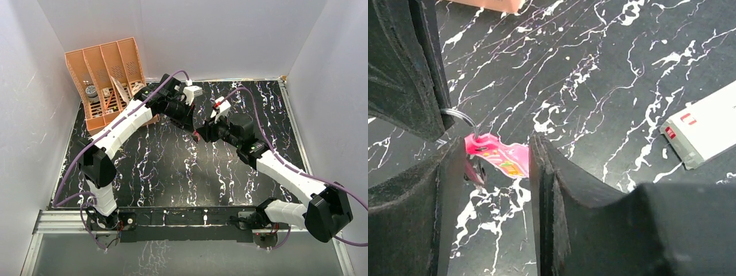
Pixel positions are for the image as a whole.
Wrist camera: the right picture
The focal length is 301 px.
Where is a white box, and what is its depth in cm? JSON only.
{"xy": [718, 121], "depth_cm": 30.1}
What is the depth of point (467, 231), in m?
0.333
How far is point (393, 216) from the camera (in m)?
0.054
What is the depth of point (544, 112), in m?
0.375
